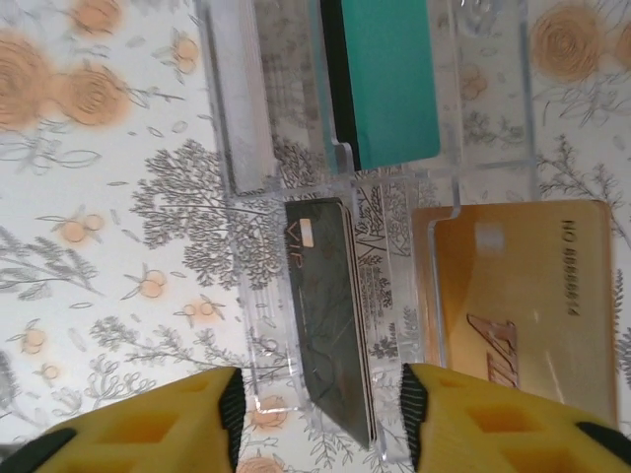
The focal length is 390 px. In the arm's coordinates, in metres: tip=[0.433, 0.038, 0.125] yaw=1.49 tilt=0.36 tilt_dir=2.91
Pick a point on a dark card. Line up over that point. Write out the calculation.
Dark card: at (330, 305)
Where the gripper would land: (312, 316)
Error right in the image: about 0.006 m
Error up in the image: about 0.007 m
Image right, in the arm's axes = (cos(yaw), sin(yaw)) = (cos(1.49), sin(1.49)) = (0.081, 0.997)
Image up, in the arm's axes = (-sin(yaw), cos(yaw)) = (-0.997, 0.081)
Move = error right * image right + error up * image up = 0.006 * (0.081, 0.997) + 0.007 * (-0.997, 0.081) = (-0.006, 0.007) m
New position = tip + move = (0.433, 0.038) + (-0.006, 0.007) = (0.427, 0.045) m
Length of the move = sqrt((-0.006)^2 + 0.007^2) = 0.009 m
Already lined up (within 0.02 m)? 0.009 < 0.02, so yes
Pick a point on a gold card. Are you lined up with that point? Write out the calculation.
Gold card: at (522, 305)
Where the gripper would land: (312, 316)
Error right in the image: about 0.059 m
Error up in the image: about 0.014 m
Image right, in the arm's axes = (cos(yaw), sin(yaw)) = (cos(1.49), sin(1.49)) = (0.081, 0.997)
Image up, in the arm's axes = (-sin(yaw), cos(yaw)) = (-0.997, 0.081)
Move = error right * image right + error up * image up = 0.059 * (0.081, 0.997) + 0.014 * (-0.997, 0.081) = (-0.009, 0.060) m
New position = tip + move = (0.433, 0.038) + (-0.009, 0.060) = (0.424, 0.098) m
Length of the move = sqrt((-0.009)^2 + 0.060^2) = 0.061 m
Lined up (within 0.02 m)? 0.061 >= 0.02, so no
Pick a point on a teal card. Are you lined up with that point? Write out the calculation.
Teal card: at (389, 79)
Where the gripper would land: (312, 316)
Error right in the image: about 0.025 m
Error up in the image: about 0.083 m
Image right, in the arm's axes = (cos(yaw), sin(yaw)) = (cos(1.49), sin(1.49)) = (0.081, 0.997)
Image up, in the arm's axes = (-sin(yaw), cos(yaw)) = (-0.997, 0.081)
Move = error right * image right + error up * image up = 0.025 * (0.081, 0.997) + 0.083 * (-0.997, 0.081) = (-0.081, 0.032) m
New position = tip + move = (0.433, 0.038) + (-0.081, 0.032) = (0.352, 0.070) m
Length of the move = sqrt((-0.081)^2 + 0.032^2) = 0.087 m
Lined up (within 0.02 m)? 0.087 >= 0.02, so no
